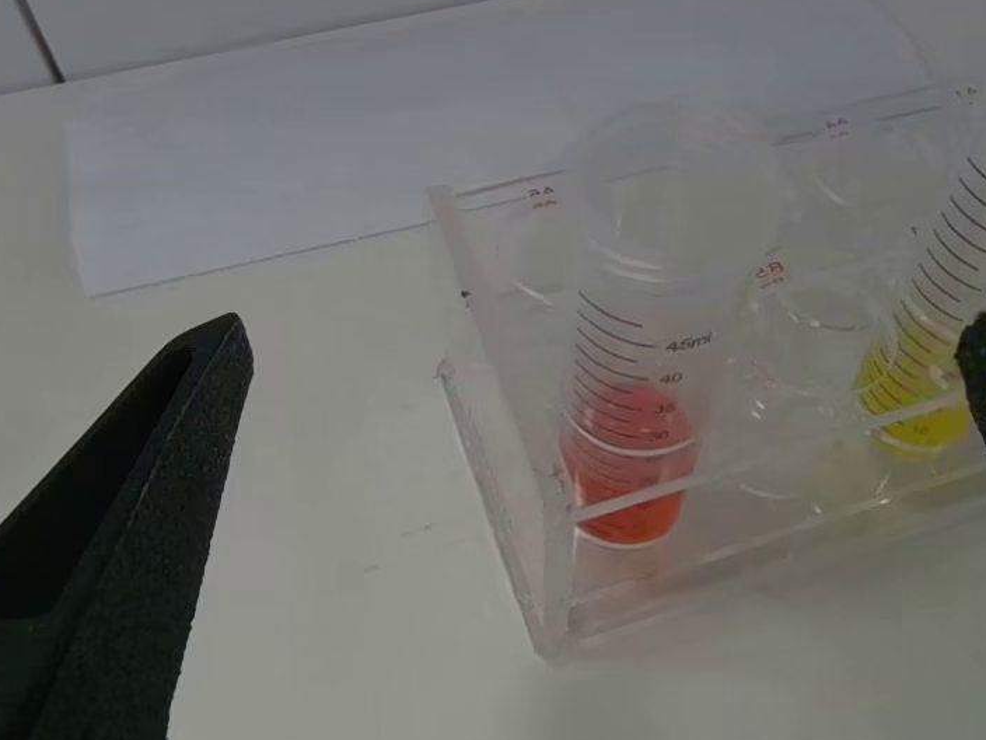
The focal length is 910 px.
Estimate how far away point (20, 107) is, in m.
0.33
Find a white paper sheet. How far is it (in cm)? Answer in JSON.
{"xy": [266, 154], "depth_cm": 30.8}
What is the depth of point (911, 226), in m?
0.29
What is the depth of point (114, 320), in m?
0.27
